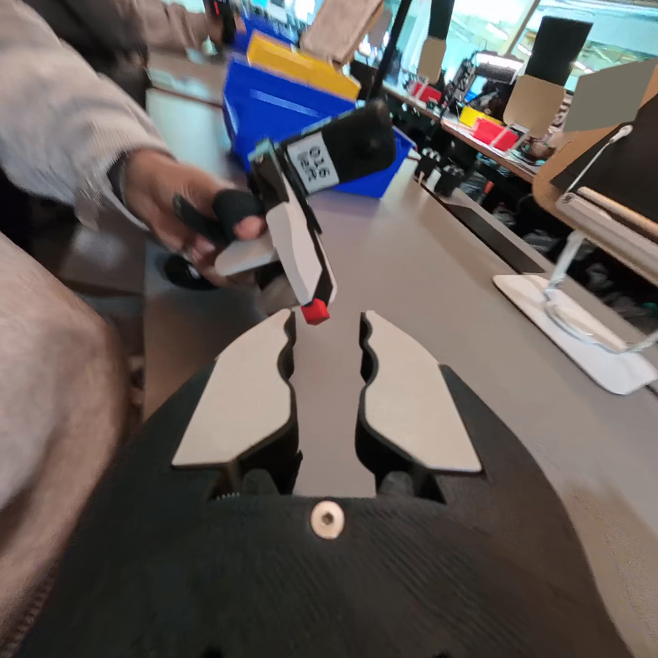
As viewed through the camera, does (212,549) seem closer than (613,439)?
Yes

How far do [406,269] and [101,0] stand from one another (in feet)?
2.99

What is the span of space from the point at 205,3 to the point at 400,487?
3.979ft

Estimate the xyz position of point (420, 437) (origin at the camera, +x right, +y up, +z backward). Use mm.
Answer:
(23, -28, -70)

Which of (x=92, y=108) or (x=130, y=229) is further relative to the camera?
(x=130, y=229)

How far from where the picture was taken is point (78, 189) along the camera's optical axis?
215 mm

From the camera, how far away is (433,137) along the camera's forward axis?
7.041 ft

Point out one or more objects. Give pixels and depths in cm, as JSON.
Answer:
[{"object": "cube", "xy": [315, 312], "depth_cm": 13.9}, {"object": "grey table", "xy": [445, 284], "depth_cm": 40.1}, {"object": "blue bin", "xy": [284, 107], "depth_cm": 37.3}, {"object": "yellow bin", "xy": [302, 67], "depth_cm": 72.1}]

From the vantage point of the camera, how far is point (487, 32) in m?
4.99

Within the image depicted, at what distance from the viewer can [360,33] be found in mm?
928

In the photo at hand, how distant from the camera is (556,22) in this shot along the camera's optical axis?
1340 mm

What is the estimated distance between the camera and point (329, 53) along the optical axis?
3.245 feet

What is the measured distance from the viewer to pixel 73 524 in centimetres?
15.9

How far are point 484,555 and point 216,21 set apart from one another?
1.20 metres

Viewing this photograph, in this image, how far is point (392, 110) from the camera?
8.415 ft

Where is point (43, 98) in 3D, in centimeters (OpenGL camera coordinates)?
(-20.8, 16.8, -20.1)

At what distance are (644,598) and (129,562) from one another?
32.2 cm

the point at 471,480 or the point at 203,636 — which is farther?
the point at 471,480
